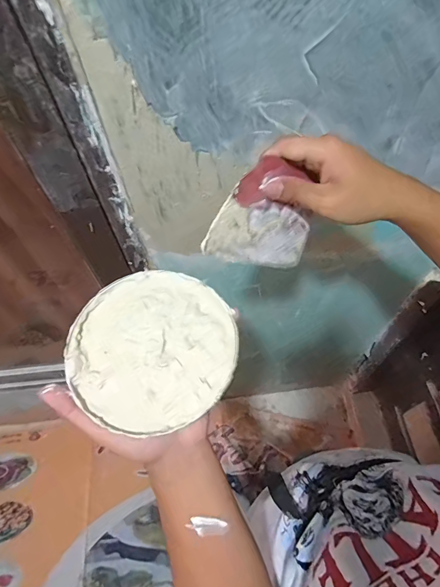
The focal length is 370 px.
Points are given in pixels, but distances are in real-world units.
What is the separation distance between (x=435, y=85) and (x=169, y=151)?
0.333 m

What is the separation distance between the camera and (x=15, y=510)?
1344mm

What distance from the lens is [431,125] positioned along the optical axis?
46.0 cm

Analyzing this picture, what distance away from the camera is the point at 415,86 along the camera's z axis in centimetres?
41.2

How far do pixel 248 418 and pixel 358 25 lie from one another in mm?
1313

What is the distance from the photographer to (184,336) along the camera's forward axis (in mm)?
350

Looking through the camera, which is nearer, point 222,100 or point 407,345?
point 222,100

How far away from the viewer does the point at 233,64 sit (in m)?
0.381

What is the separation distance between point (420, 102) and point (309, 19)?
185 mm

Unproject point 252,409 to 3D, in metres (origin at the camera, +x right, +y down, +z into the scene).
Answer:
(0.129, 0.449, 1.468)

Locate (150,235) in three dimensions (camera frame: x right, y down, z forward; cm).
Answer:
(-11.3, -9.6, 60.8)

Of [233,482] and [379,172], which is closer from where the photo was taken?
[379,172]

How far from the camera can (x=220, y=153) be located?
480mm

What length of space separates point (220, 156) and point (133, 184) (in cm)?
12.8

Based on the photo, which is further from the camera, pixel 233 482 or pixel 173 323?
pixel 233 482

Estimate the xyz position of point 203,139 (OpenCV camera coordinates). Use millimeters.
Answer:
(-20, -196, 459)

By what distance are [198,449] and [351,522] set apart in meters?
0.157

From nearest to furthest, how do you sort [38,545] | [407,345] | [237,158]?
1. [237,158]
2. [407,345]
3. [38,545]

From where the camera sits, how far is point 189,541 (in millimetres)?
337

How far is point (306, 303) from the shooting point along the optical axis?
2.833 ft

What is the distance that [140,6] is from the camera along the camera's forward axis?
1.085 feet

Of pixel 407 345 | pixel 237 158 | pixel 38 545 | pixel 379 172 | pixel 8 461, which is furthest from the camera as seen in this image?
pixel 8 461

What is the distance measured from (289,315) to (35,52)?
71.0 cm
